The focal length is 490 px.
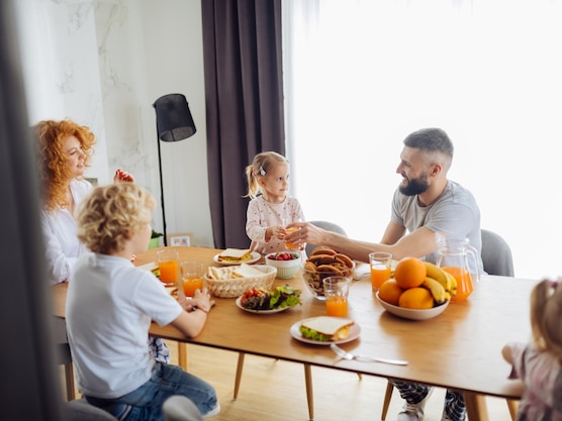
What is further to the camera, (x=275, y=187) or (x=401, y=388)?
(x=275, y=187)

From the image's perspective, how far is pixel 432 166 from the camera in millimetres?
2287

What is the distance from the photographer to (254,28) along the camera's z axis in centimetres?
374

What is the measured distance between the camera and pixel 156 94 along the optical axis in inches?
174

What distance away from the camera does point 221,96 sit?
12.9 ft

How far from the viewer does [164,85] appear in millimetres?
4368

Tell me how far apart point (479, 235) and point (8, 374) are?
2.32 metres

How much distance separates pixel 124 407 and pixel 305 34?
2.96 meters

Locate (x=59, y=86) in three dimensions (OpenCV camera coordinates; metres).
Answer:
(-1.66, -0.93, 3.72)

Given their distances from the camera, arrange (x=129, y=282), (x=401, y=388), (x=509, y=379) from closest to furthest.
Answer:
(x=509, y=379) < (x=129, y=282) < (x=401, y=388)

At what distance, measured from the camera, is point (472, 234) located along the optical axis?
2.27 meters

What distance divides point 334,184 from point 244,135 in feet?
2.71

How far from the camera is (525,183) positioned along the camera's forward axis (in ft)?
10.2

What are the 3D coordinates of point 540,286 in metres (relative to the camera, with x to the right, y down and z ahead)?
(0.56, 0.16, 1.06)

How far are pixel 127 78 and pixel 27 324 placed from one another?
433cm

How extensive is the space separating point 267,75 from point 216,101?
51cm

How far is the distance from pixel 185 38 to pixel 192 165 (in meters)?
1.07

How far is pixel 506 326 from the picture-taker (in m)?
1.45

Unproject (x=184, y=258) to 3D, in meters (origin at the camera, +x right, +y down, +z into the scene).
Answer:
(-0.46, 0.23, 2.34)

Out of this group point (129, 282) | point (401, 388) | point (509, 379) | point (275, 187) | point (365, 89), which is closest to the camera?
point (509, 379)

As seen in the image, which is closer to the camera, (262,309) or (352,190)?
(262,309)

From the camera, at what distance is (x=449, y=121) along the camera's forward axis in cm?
325

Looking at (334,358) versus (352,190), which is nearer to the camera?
(334,358)
